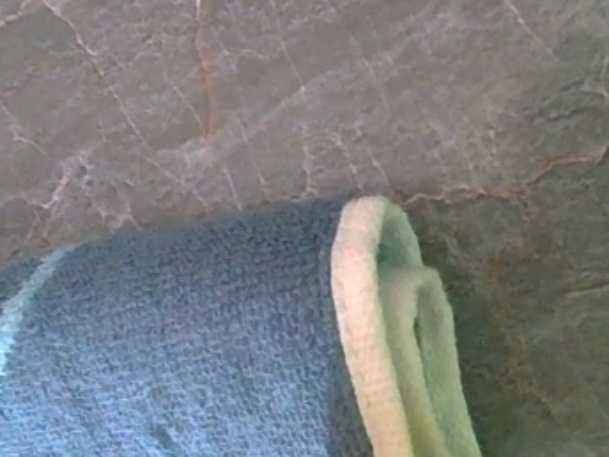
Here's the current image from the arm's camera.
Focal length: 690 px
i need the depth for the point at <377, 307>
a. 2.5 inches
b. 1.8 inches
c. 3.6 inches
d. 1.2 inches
c
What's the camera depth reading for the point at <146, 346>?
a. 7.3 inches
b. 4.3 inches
b
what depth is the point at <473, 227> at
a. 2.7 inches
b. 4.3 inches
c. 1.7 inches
b
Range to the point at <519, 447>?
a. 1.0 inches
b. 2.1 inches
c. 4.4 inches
c
